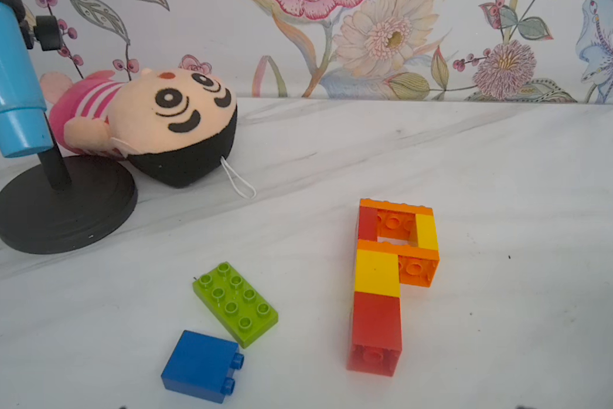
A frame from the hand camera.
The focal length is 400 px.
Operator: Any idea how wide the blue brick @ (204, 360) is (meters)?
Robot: 0.039 meters
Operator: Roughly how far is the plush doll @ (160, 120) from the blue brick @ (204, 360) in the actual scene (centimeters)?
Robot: 18.7 centimeters
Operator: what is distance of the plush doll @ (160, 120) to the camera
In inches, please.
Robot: 12.9 inches
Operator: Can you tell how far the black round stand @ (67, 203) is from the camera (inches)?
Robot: 13.2 inches
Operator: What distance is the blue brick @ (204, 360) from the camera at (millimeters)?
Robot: 248 millimeters
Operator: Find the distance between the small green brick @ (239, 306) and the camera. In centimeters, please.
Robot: 28.1 centimeters
